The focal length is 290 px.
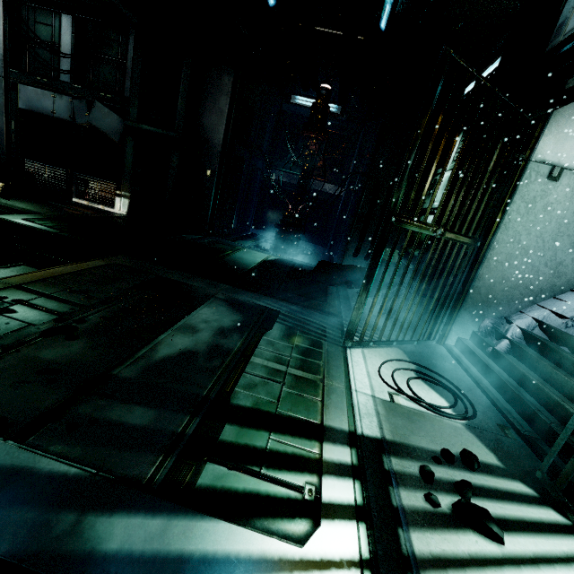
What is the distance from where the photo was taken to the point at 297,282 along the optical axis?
550 centimetres

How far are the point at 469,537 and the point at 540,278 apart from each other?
142 inches

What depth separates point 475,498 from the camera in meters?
1.76

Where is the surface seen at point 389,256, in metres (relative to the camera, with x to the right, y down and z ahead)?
(1.09, -0.32, 3.06)

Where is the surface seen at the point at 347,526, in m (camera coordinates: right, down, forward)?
(0.30, 1.17, 1.41)

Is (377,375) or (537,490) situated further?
(377,375)

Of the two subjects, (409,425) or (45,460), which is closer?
(45,460)

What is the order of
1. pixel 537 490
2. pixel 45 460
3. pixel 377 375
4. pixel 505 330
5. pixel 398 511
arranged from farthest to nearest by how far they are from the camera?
pixel 505 330
pixel 377 375
pixel 537 490
pixel 398 511
pixel 45 460

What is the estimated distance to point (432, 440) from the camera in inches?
85.1

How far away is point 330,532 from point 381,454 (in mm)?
692

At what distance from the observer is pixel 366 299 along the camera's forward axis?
3137 millimetres

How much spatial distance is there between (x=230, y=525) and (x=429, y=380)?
97.1 inches

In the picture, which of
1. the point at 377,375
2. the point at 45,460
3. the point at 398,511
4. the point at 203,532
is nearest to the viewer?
the point at 203,532

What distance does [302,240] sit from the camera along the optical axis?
11.1 m

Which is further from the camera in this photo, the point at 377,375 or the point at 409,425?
the point at 377,375

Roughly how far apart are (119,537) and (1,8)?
11.8 m

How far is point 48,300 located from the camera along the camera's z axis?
8.82 feet

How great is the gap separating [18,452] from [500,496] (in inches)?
107

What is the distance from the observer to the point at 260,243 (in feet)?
32.0

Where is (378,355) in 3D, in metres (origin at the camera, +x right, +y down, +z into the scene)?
(1.07, 0.80, 3.34)

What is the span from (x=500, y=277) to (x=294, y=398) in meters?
3.41

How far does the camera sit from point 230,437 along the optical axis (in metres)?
1.73

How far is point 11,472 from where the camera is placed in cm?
126
